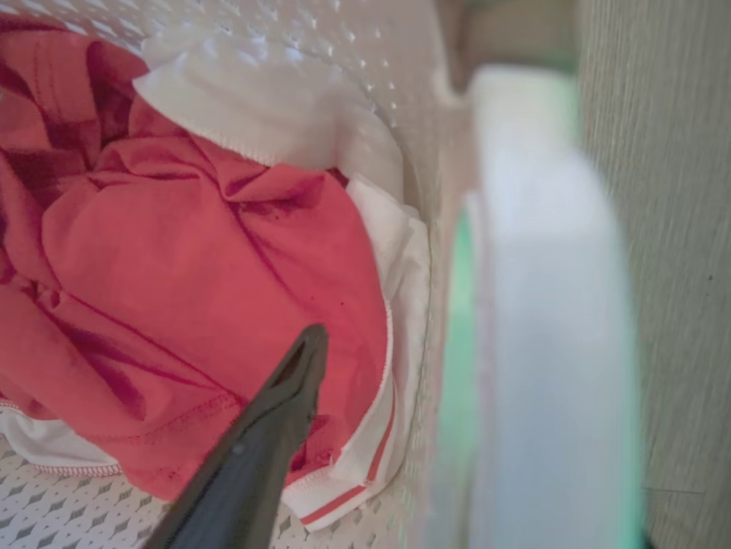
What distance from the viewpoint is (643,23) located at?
152 mm

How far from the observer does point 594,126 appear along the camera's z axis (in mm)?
168

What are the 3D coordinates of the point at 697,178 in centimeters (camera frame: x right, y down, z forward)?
(15.2, -4.4, 15.7)

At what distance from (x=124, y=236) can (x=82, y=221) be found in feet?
0.06

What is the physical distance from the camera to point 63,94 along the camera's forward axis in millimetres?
163

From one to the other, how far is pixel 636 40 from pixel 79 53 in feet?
0.78

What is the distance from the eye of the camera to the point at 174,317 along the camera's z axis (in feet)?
0.54

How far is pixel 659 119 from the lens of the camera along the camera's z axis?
15.6cm

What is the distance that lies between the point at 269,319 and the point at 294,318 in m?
0.01

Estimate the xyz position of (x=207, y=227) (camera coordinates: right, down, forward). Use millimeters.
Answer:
(-65, -19, 160)

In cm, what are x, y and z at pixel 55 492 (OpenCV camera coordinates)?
(-16.0, 11.2, 20.0)

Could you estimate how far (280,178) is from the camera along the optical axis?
0.15 meters

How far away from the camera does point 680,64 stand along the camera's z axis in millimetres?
150

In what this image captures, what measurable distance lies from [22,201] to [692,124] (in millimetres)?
295

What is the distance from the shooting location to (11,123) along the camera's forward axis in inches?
6.44

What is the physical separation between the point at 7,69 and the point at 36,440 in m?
0.17

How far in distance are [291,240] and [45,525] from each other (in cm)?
18.5

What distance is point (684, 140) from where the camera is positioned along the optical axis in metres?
0.15
